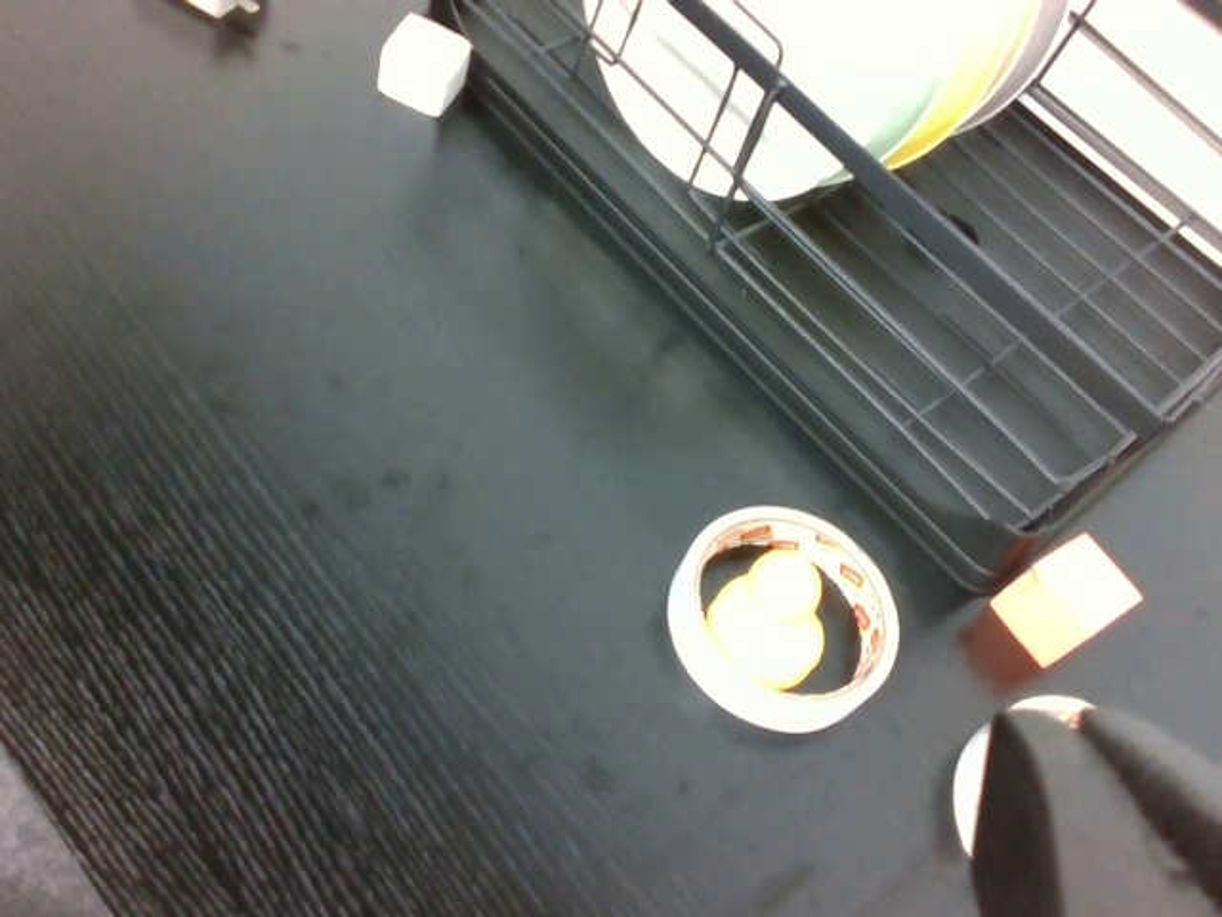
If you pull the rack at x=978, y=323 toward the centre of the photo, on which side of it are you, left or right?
left

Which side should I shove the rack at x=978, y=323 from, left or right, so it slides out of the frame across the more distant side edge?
right

